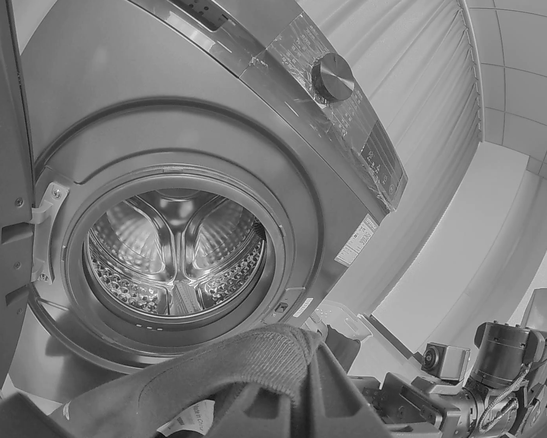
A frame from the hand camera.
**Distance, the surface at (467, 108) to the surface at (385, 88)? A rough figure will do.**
1462 mm

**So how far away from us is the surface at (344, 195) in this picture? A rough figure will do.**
316 mm

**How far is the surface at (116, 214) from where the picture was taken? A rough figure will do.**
443 mm

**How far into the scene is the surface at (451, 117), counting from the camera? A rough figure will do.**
1306 mm

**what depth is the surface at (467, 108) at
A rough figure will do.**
1392 mm

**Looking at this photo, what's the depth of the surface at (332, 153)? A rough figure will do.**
269 mm

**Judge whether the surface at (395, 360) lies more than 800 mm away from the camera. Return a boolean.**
true

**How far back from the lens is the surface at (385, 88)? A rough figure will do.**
933 mm

